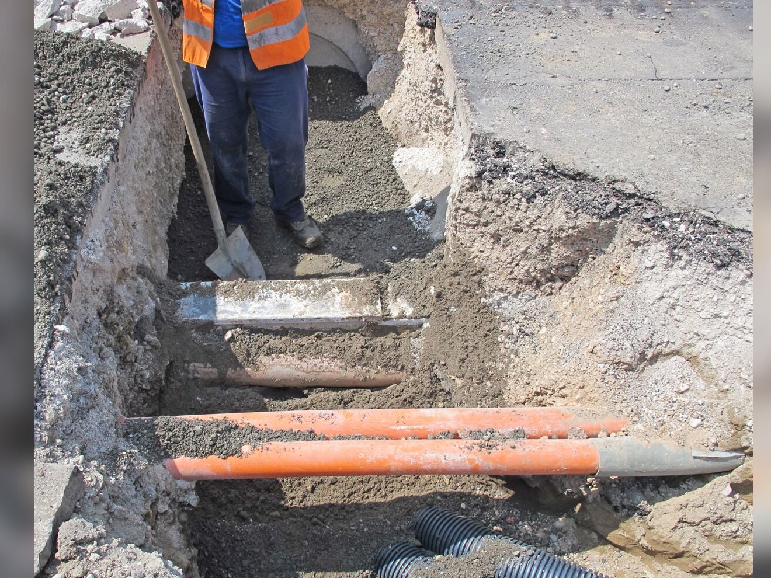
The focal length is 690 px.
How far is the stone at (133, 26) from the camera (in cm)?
379.1
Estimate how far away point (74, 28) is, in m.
3.729
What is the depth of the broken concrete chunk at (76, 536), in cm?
193.8
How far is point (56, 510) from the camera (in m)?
1.976
